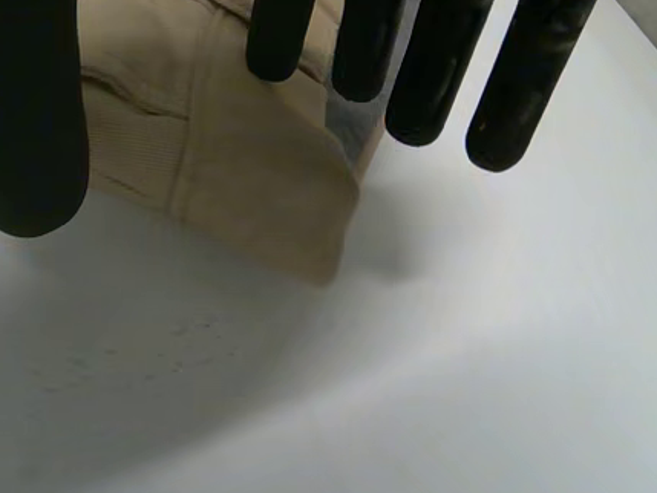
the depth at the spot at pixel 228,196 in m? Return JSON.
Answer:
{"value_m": 0.148}
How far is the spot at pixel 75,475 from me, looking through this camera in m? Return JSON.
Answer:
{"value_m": 0.100}
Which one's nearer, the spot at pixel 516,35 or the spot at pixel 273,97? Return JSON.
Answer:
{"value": "spot at pixel 516,35"}
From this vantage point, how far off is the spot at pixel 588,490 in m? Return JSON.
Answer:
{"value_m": 0.176}
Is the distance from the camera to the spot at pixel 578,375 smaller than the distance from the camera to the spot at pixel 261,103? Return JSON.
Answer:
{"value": false}
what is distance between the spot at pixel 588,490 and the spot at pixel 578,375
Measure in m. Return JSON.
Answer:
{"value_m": 0.037}
